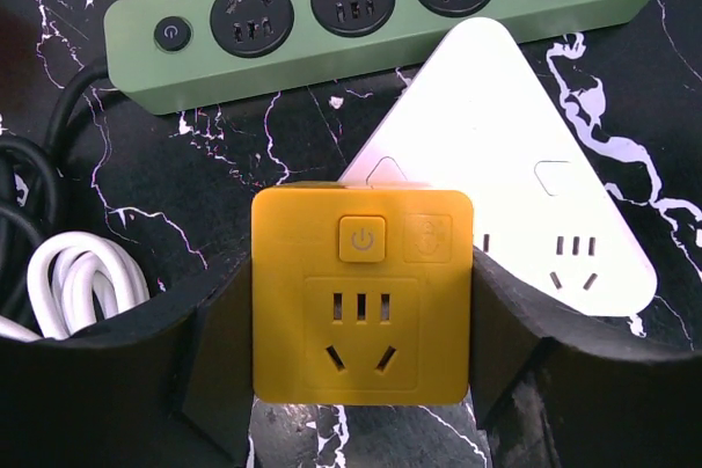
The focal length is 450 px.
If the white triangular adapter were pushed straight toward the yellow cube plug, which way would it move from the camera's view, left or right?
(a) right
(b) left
b
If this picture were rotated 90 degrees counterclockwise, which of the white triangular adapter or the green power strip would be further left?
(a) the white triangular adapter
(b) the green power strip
b
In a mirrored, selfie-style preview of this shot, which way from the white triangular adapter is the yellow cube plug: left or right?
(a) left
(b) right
b
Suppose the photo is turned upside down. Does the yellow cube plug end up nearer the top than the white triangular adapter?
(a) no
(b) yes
b
